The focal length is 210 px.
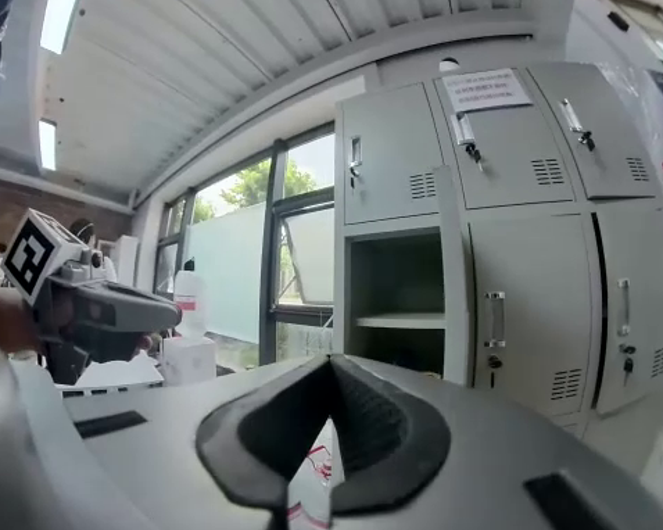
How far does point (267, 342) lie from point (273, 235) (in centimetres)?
83.2

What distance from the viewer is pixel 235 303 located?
1.861 m

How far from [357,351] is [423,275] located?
0.434 m

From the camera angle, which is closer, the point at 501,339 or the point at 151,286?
the point at 501,339

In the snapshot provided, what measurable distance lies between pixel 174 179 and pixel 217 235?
116.0cm

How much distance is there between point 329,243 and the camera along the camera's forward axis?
151.2cm

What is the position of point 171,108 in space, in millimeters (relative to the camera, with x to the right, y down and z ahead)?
(-1614, -1539, 1466)

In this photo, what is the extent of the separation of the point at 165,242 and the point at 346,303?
3414 millimetres

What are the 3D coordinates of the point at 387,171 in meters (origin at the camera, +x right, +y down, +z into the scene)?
(0.144, -0.237, 0.492)

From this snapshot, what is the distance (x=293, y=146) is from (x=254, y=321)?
1.602m

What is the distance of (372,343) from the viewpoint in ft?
2.014

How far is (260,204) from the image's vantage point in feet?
5.946

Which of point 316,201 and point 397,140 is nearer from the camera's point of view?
point 397,140

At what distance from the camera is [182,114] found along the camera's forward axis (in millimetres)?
1576

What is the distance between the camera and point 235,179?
2101 mm

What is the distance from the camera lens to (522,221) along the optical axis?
33.4cm

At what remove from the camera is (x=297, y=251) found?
1.645 metres

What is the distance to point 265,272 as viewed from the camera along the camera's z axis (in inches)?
61.50

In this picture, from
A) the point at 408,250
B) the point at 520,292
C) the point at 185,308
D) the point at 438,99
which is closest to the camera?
the point at 520,292

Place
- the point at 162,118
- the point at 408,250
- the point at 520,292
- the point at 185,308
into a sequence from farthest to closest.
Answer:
the point at 162,118 → the point at 185,308 → the point at 408,250 → the point at 520,292

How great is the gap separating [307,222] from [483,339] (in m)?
1.429

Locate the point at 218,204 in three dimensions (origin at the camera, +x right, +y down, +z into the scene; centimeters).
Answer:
(-132.2, -69.4, 220.9)

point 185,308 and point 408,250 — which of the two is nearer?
point 408,250
